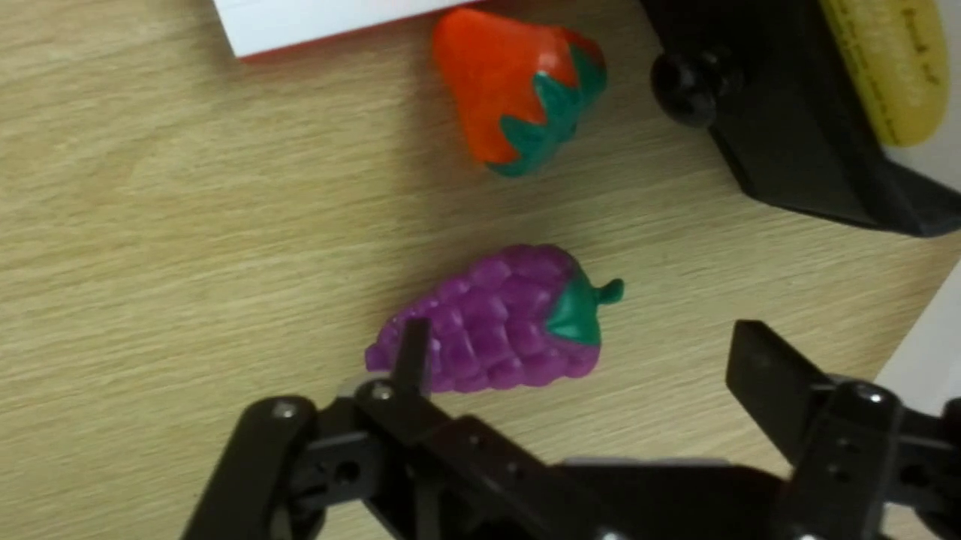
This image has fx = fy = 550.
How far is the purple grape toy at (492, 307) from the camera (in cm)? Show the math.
True size: about 4.2 cm
Endpoints: (488, 256), (499, 389)
Size in pixels = sqrt((499 - 488)^2 + (389 - 256)^2) = 133 px
Depth = focal length * true size / size in pixels = 550 * 4.2 / 133 = 17.4 cm
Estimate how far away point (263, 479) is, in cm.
8.9
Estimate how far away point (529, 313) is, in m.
0.166
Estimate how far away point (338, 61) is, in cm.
16.6
